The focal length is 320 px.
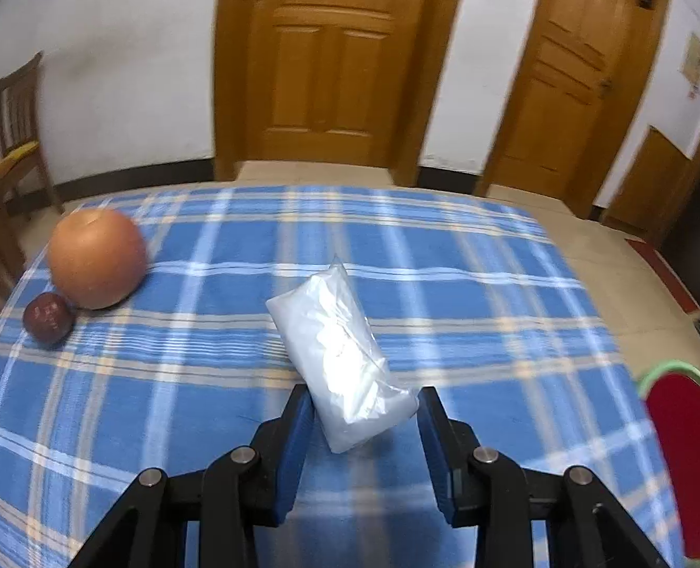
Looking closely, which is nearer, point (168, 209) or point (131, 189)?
point (168, 209)

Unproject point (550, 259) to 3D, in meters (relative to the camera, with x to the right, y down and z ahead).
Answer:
(0.196, -0.028, 0.274)

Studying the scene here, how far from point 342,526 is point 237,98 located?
161.9 centimetres

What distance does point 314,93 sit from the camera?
4.531ft

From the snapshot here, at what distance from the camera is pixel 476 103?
4.110 feet

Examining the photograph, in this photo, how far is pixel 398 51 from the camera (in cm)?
123.9

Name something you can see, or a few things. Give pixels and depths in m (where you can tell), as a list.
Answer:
- clear plastic packet (339,361)
- large orange-coloured fruit (97,258): 0.151 m
- small dark red fruit (47,319)
- blue plaid tablecloth (478,306): 0.217 m

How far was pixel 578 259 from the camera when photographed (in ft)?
4.52

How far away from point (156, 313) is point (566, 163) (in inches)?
91.69

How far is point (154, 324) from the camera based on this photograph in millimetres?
175

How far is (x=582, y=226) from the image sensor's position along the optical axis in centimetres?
168.4

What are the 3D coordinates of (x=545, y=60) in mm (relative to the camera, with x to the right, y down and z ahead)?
(1031, -1266, 1213)

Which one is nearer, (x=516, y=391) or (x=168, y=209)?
(x=516, y=391)

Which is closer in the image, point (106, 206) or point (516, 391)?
point (516, 391)

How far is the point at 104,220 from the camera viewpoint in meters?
0.16

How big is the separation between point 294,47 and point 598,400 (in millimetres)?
1637

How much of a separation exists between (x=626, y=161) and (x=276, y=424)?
2.44 metres

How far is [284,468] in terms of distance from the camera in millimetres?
75
